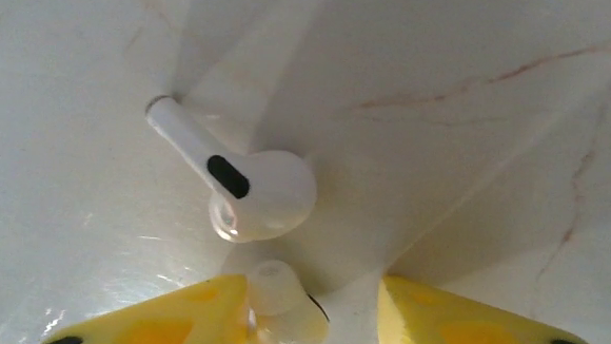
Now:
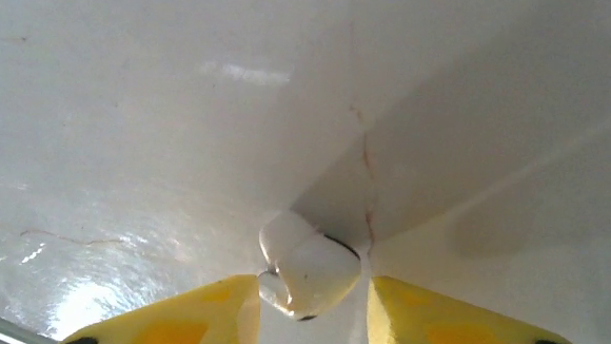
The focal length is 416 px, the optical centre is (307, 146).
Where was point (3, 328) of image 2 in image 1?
out of view
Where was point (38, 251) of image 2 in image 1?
out of view
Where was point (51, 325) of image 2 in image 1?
out of view
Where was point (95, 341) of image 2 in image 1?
on the gripper
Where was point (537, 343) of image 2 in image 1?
on the gripper
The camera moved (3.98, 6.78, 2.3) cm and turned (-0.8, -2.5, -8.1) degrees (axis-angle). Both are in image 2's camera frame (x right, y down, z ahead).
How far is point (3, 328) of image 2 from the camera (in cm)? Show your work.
Match in image 1: out of view, so can't triangulate
Depth ≈ 19.8 cm
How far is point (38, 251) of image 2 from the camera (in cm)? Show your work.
Match in image 1: out of view, so can't triangulate
Depth ≈ 14.4 cm
